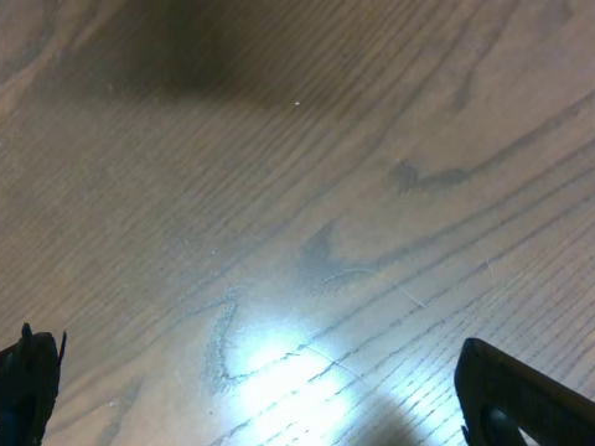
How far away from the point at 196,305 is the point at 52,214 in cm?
10.7

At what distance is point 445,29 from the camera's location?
240 mm

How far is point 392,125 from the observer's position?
0.245 meters

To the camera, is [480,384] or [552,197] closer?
[480,384]

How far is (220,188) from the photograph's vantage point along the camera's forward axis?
0.795ft

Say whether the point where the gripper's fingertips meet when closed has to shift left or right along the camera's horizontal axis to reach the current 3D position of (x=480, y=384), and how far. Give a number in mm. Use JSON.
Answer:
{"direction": "right", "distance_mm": 49}

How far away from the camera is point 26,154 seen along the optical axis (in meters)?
0.233

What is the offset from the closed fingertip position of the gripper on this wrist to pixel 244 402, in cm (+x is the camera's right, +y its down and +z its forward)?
(-2.4, 8.2, 16.4)

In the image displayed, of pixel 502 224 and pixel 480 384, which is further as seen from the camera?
pixel 502 224

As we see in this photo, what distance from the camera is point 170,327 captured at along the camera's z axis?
25.0 centimetres

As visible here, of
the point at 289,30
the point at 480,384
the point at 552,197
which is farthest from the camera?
the point at 552,197

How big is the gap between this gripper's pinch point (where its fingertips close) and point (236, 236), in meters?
0.157

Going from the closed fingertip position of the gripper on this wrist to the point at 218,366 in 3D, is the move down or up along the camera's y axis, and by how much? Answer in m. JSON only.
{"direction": "down", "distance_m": 0.057}

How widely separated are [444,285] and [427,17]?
15.9 centimetres

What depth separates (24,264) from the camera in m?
0.240

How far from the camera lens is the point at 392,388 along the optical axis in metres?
0.263

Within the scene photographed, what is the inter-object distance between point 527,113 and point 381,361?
0.566 feet

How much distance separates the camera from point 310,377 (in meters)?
0.259

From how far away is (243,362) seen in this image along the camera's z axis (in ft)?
0.837

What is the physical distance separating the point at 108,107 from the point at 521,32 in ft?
0.808

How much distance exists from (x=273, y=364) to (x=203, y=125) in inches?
6.13

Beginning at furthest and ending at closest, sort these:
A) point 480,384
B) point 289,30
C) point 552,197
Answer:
point 552,197 > point 289,30 > point 480,384

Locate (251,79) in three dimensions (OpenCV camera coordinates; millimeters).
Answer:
(-28, -85, 237)

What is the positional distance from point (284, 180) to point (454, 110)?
108 millimetres

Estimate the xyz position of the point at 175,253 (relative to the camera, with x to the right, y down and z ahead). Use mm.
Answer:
(-77, 19, 245)

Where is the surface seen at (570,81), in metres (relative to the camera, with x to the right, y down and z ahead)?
(0.157, -0.082, 0.248)

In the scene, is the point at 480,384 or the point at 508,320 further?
the point at 508,320
